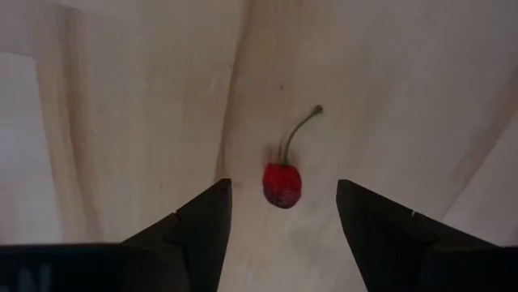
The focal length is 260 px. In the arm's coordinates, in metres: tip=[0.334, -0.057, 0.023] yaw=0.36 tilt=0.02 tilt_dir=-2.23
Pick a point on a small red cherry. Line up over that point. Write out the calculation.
Small red cherry: at (281, 178)
Where the gripper would land: (281, 166)
Gap right in the image ≈ 0.000 m
Gap up in the image ≈ -0.004 m
Image right, in the arm's axes = (cos(yaw), sin(yaw)) = (cos(0.36), sin(0.36)) = (0.936, 0.352)
Image up, in the arm's axes = (-sin(yaw), cos(yaw)) = (-0.352, 0.936)
Move = gap right × image right + gap up × image up = 0.000 × (0.936, 0.352) + (-0.004) × (-0.352, 0.936) = (0.001, -0.004) m
New position = tip + move = (0.334, -0.057) + (0.001, -0.004) = (0.335, -0.061) m
Distance to move = √(0.001² + (-0.004)²) = 0.004 m
Lined up before the move (within 0.02 m)? 0.004 < 0.02, so yes
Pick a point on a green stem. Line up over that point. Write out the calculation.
Green stem: at (317, 109)
Where the gripper would land: (281, 166)
Gap right in the image ≈ 0.018 m
Gap up in the image ≈ 0.028 m
Image right, in the arm's axes = (cos(yaw), sin(yaw)) = (cos(0.36), sin(0.36)) = (0.936, 0.352)
Image up, in the arm's axes = (-sin(yaw), cos(yaw)) = (-0.352, 0.936)
Move = gap right × image right + gap up × image up = 0.018 × (0.936, 0.352) + 0.028 × (-0.352, 0.936) = (0.007, 0.033) m
New position = tip + move = (0.334, -0.057) + (0.007, 0.033) = (0.341, -0.024) m
Distance to move = √(0.007² + 0.033²) = 0.034 m
Lined up before the move (within 0.02 m)? 0.034 ≥ 0.02, so no
